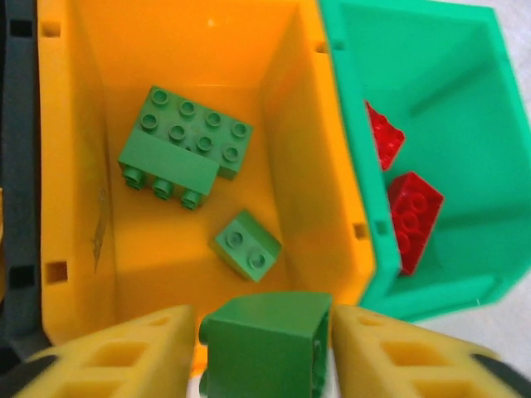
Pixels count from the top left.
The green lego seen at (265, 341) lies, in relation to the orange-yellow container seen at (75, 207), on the right side of it in the image.
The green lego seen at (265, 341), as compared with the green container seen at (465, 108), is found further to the left in the image.
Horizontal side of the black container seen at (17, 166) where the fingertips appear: right
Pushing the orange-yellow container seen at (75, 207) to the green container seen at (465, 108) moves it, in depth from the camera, farther
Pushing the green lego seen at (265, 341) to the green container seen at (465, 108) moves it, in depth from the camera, farther
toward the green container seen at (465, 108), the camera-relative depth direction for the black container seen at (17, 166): farther
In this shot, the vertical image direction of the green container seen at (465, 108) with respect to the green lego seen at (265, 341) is up.
